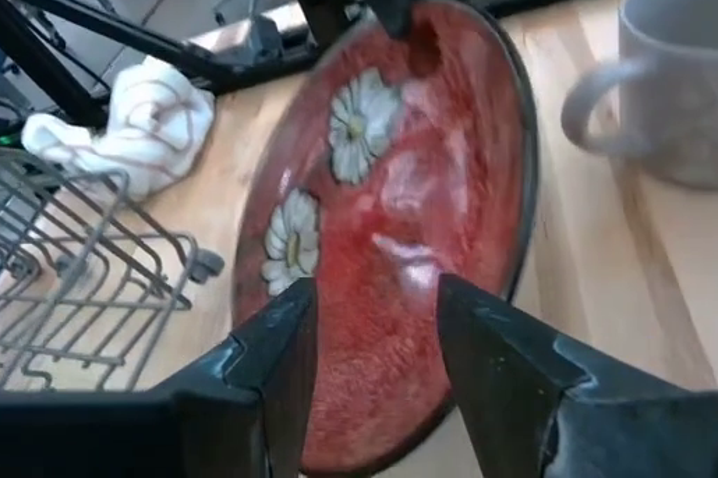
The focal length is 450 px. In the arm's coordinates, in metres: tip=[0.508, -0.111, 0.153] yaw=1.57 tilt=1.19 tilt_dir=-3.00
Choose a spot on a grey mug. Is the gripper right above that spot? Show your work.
Grey mug: pixel (693, 71)
Going straight down, the gripper lands: below the picture
Offset right in the picture ~ 0.149 m
Offset up in the picture ~ 0.137 m
Picture right, in the arm's axes = (cos(yaw), sin(yaw)) = (cos(1.57), sin(1.57)) = (0.001, 1.000)
Picture up, in the arm's axes = (-sin(yaw), cos(yaw)) = (-1.000, 0.001)
Move = offset right * picture right + offset up * picture up = 0.149 * (0.001, 1.000) + 0.137 * (-1.000, 0.001) = (-0.137, 0.149) m
New position = tip + move = (0.508, -0.111) + (-0.137, 0.149) = (0.371, 0.038) m
Distance to move = sqrt((-0.137)**2 + 0.149**2) = 0.202 m
Lined up (within 0.02 m)? 0.202 >= 0.02, so no
